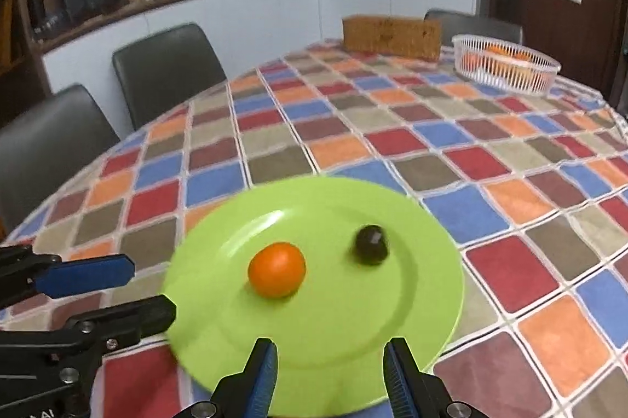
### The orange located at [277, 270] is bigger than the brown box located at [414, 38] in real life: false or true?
false

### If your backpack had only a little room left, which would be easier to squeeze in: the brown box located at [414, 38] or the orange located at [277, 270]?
the orange

